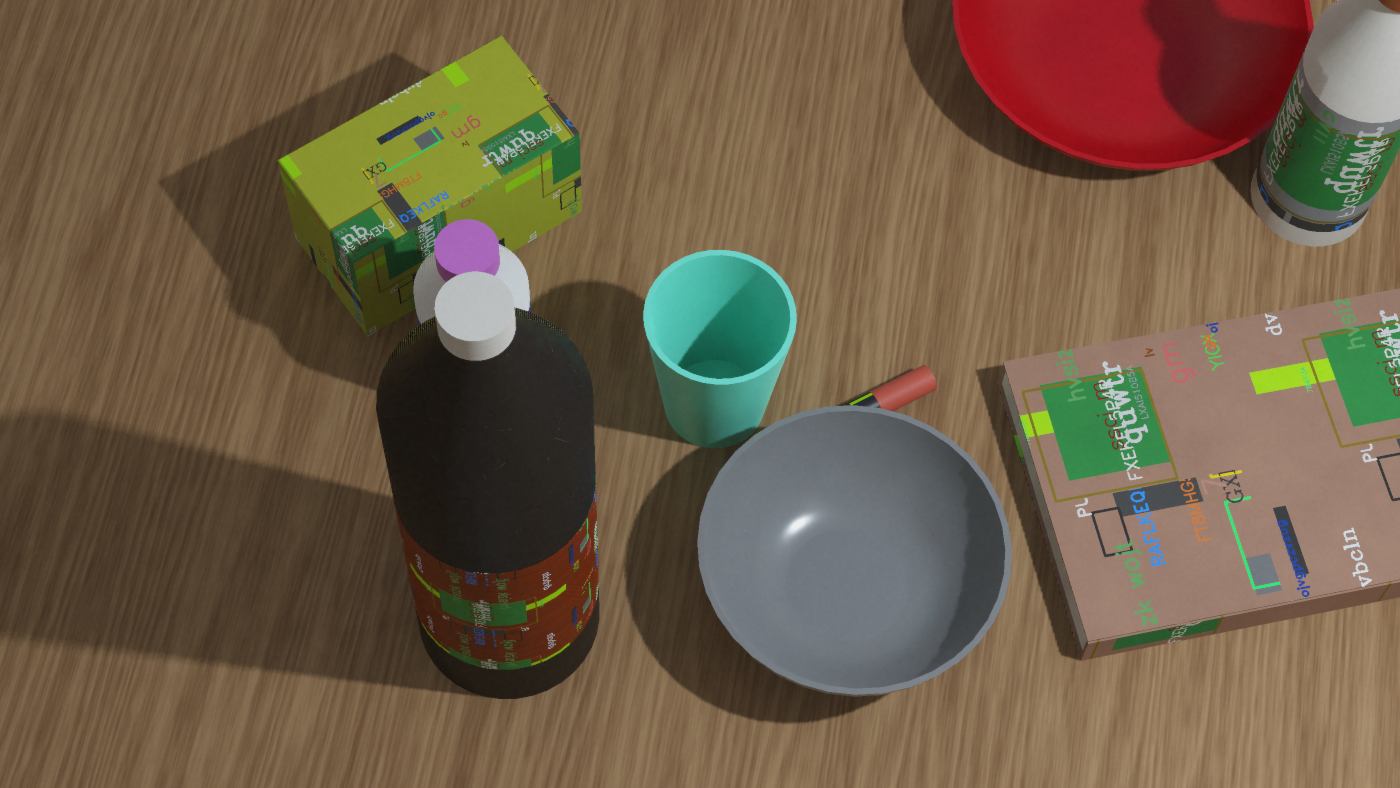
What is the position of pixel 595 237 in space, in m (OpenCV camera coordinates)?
(-0.055, -0.082, 1.344)

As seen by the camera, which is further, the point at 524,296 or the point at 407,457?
the point at 524,296

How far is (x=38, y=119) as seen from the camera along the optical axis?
1.368m

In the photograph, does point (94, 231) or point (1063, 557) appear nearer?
point (1063, 557)

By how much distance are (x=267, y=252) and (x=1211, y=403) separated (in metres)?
0.489

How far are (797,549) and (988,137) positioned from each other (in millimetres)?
265

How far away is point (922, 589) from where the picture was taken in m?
1.253

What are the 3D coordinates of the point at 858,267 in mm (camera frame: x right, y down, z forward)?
(83, -66, 1339)

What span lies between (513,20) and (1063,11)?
30.2 centimetres

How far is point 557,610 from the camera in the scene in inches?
45.29

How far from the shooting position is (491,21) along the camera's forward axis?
1403 mm

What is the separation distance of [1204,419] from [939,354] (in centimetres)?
13.8

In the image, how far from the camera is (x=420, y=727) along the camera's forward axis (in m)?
1.221

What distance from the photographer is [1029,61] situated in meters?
1.394

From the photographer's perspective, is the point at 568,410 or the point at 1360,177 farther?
the point at 1360,177

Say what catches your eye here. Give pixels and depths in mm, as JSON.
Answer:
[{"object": "bottle", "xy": [494, 489], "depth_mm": 1018}, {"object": "cup", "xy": [718, 339], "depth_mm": 1293}]

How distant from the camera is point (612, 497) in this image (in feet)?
4.189

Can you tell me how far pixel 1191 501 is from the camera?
4.126 ft
